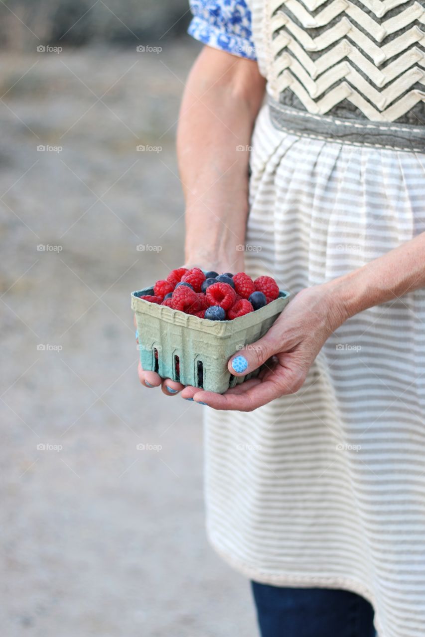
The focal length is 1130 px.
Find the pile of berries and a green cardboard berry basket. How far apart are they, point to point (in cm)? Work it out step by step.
Pile of berries: at (213, 293), depth: about 100.9 cm
Green cardboard berry basket: at (198, 342), depth: about 100.3 cm
Gap in the image plane: about 4.6 cm
Depth gap = 100.9 - 100.3 = 0.6 cm
Straight-line distance = sqrt(gap in the image plane^2 + depth gap^2) = sqrt(4.6^2 + 0.6^2) = 4.6 cm
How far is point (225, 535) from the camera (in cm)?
123.6
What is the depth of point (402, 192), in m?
1.02
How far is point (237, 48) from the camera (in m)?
1.14
